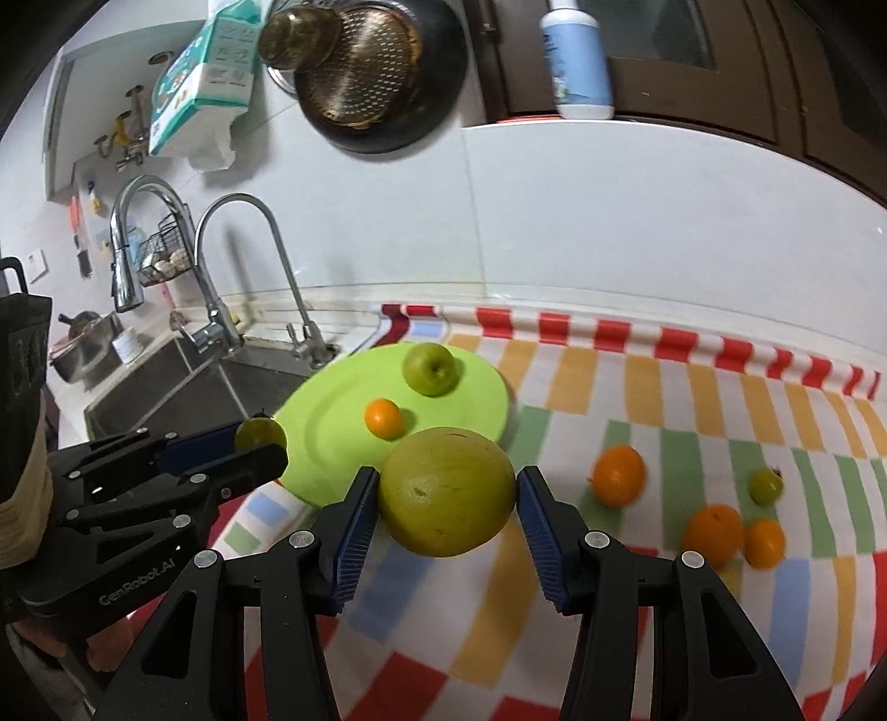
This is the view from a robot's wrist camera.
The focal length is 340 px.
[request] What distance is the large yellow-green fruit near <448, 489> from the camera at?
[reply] 4.0 inches
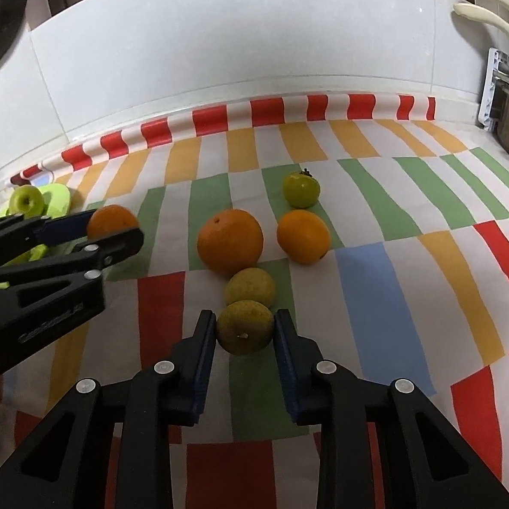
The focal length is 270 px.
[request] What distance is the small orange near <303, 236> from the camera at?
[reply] 6.1 inches
